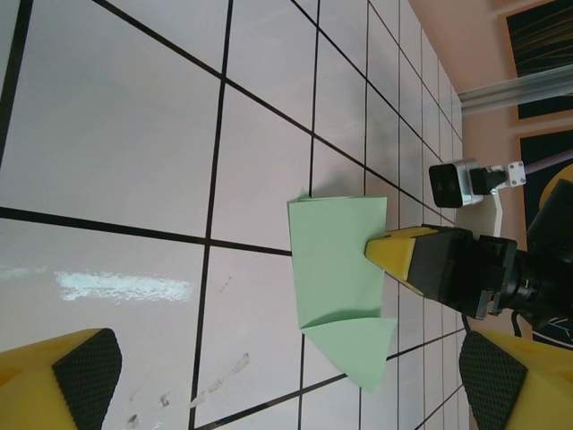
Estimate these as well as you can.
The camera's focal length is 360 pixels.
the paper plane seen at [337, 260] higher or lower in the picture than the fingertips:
higher
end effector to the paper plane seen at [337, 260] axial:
17.4 cm
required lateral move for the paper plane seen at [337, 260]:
right
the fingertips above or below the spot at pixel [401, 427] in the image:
above
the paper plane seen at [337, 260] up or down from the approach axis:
down
